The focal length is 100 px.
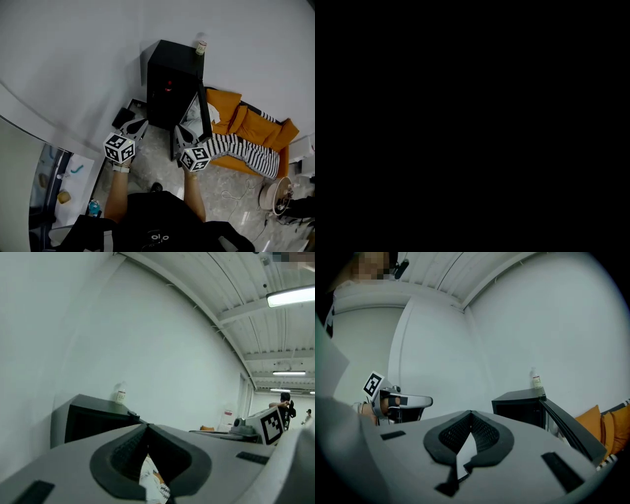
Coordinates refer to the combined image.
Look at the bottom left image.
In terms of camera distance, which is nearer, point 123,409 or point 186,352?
point 123,409

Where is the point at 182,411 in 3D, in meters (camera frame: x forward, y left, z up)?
(1.309, -0.342, -0.439)

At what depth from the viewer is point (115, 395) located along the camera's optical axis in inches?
32.87

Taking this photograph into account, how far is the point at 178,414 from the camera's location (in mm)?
1269

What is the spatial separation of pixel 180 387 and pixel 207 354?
0.85 meters

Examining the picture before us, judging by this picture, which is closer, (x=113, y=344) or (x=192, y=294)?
(x=113, y=344)

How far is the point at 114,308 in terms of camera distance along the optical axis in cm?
79.7

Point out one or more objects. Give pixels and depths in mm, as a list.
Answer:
- bottle [121, 394]: 799 mm

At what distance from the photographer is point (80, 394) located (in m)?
0.65

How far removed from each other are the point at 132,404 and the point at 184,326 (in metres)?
1.25

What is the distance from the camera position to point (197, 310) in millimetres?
1548

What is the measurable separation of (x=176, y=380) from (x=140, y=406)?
54.8 centimetres

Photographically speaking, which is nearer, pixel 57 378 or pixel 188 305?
pixel 57 378

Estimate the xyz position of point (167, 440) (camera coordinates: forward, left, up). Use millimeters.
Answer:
(75, -9, -51)

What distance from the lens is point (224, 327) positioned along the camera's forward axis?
1.75 meters

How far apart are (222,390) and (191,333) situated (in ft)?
4.75

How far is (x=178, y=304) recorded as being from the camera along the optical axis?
1.29 meters

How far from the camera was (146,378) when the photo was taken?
3.300ft
